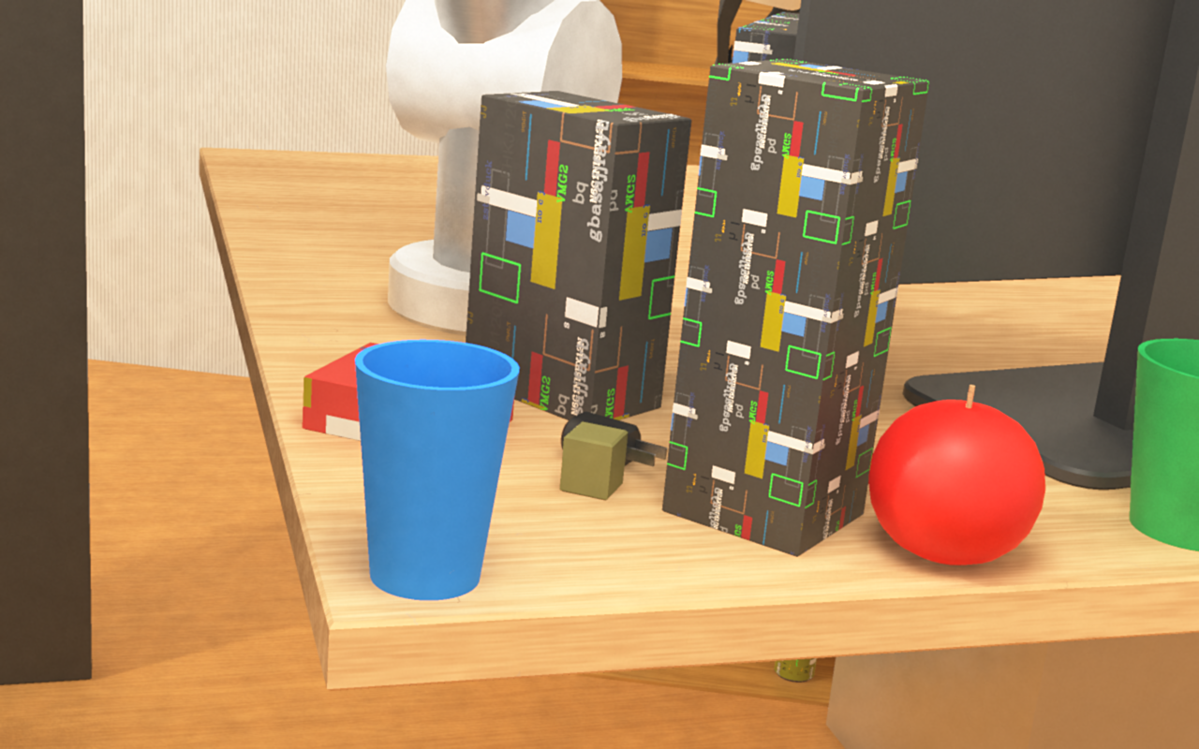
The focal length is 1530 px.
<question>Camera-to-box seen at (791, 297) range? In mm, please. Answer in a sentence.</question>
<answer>The camera sees the box seen at (791, 297) at a depth of 667 millimetres.</answer>
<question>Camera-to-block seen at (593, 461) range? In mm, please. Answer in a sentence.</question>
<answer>The camera sees the block seen at (593, 461) at a depth of 733 millimetres.</answer>
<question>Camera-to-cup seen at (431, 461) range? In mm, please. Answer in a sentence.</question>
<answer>The camera sees the cup seen at (431, 461) at a depth of 594 millimetres.</answer>
